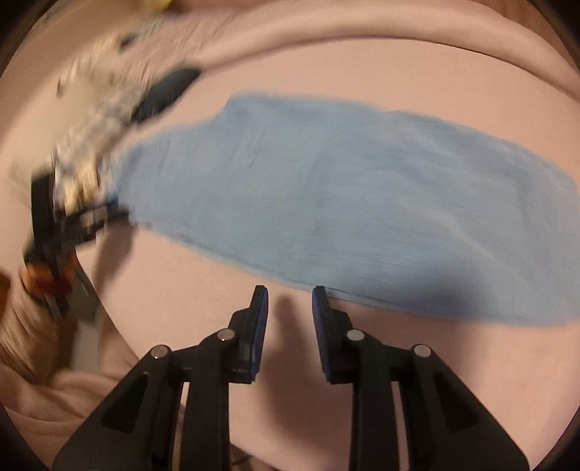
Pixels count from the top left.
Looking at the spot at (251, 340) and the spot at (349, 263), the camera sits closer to the spot at (251, 340).
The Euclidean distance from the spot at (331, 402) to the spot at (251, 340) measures 8 cm.
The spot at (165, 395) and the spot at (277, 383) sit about 10 cm from each other.
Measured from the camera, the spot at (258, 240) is 18 cm away.
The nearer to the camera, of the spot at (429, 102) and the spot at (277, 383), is the spot at (277, 383).
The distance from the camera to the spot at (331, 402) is 11 cm.
